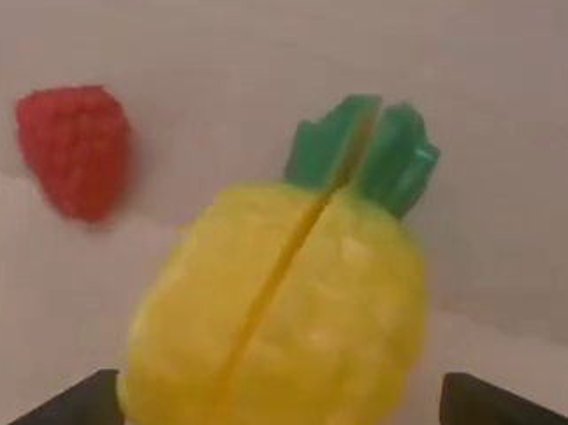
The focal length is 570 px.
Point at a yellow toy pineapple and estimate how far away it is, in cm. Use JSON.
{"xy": [273, 357], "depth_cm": 8.6}
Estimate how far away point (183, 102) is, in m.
0.130
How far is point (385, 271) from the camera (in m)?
0.090
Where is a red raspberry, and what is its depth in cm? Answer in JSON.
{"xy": [72, 151], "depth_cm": 11.6}
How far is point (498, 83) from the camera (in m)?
0.127
